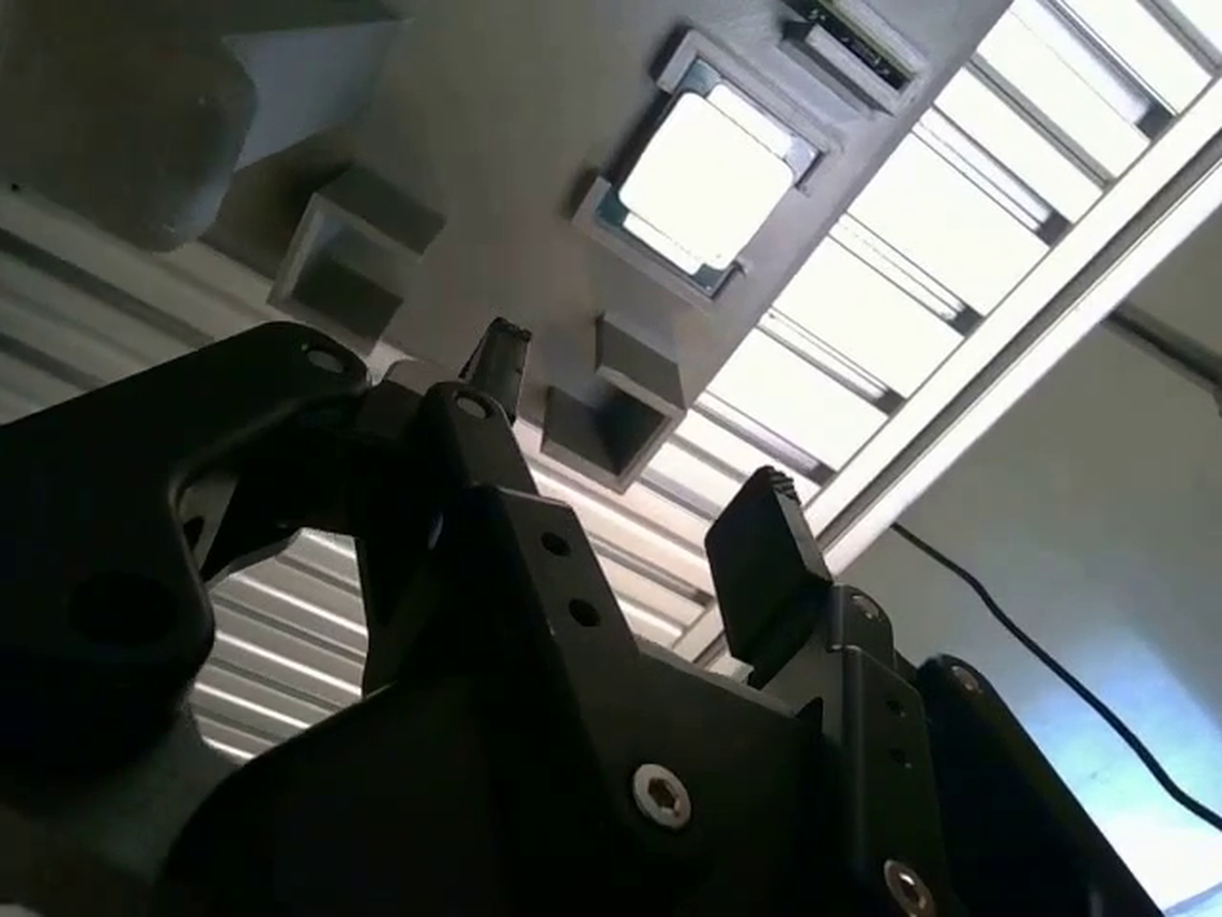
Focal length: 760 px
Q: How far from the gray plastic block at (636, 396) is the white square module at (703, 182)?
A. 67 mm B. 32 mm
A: A. 67 mm
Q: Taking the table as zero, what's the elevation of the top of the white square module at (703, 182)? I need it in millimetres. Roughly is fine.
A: 19 mm.
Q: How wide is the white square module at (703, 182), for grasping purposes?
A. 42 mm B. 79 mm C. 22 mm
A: A. 42 mm
